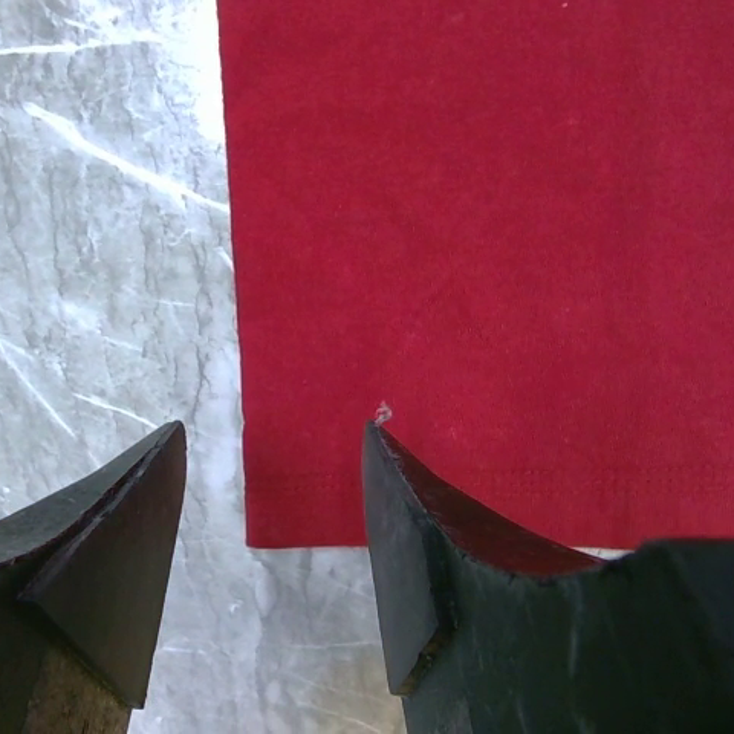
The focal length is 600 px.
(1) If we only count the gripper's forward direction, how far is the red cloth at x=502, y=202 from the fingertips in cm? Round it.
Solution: Approx. 7 cm
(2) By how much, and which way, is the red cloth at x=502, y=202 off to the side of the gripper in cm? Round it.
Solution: Right: 7 cm
